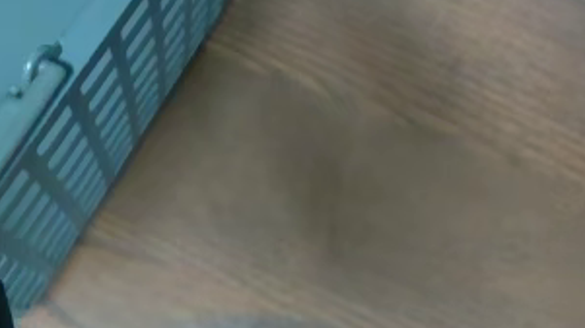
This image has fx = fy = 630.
Check: pixel (x=115, y=24) nearer than 0.1 m to camera?
No
How far off is pixel (x=100, y=24) from pixel (x=440, y=98)?
Close to 0.372 m.
What depth would a depth sensor at the camera report for pixel (x=494, y=146)?
That's 0.552 m.
ok so pixel (x=290, y=66) and pixel (x=100, y=24), which one is further away from the camera in this shot
Pixel (x=290, y=66) lies farther out.
